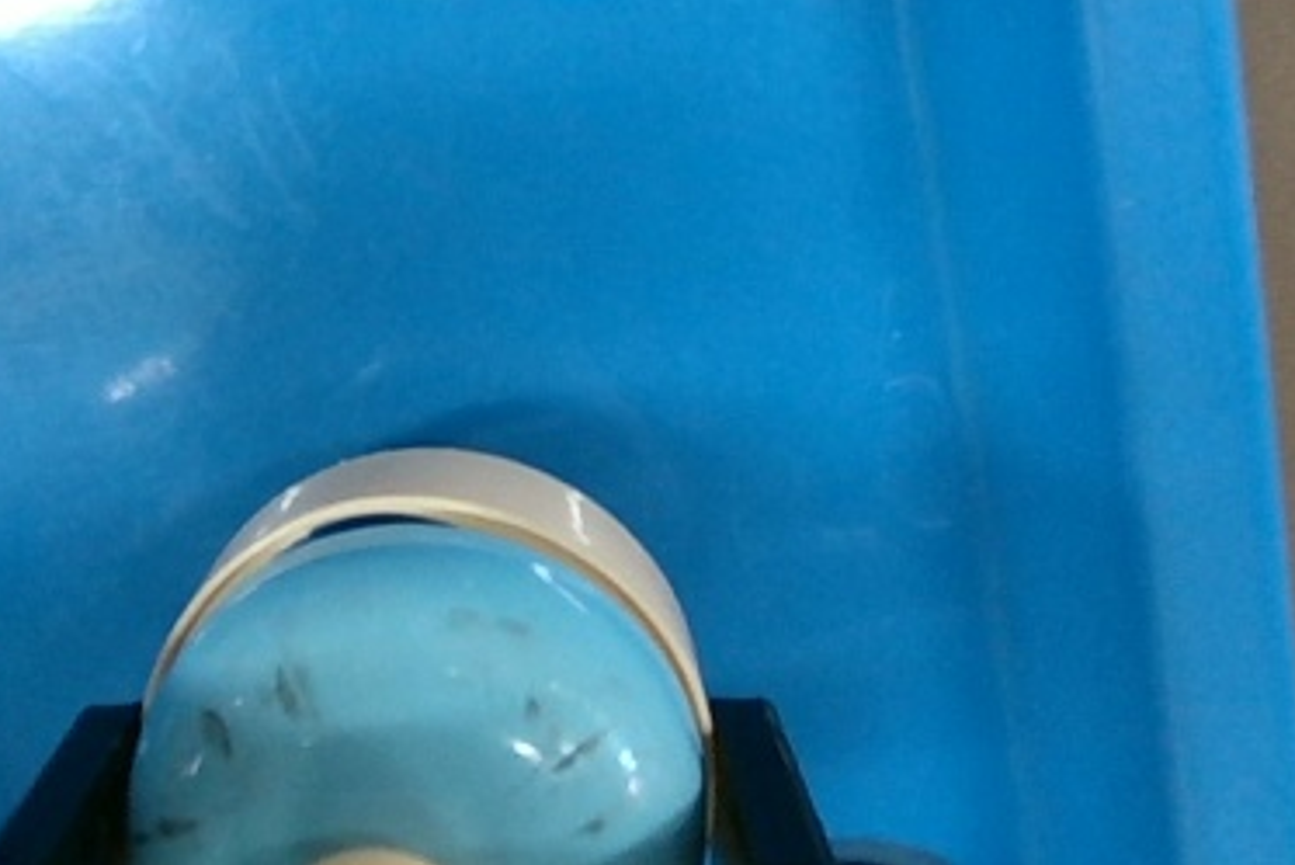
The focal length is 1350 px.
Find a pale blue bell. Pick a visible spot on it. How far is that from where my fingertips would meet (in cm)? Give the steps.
Where the fingertips would meet: pixel (426, 755), depth ≈ 16.4 cm
Pale blue bell: pixel (421, 731), depth ≈ 12.1 cm
Ahead = object depth - fingertip depth = 12.1 - 16.4 = -4.3 cm
Right of the fingertips ≈ 0.2 cm
Down from the fingertips ≈ -1.8 cm
Total distance = sqrt(ahead^2 + right^2 + down^2) = sqrt((-4.3)^2 + 0.2^2 + (-1.8)^2) = 4.7 cm
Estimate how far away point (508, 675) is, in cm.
12.4
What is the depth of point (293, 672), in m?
0.124
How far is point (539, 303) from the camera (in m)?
0.163
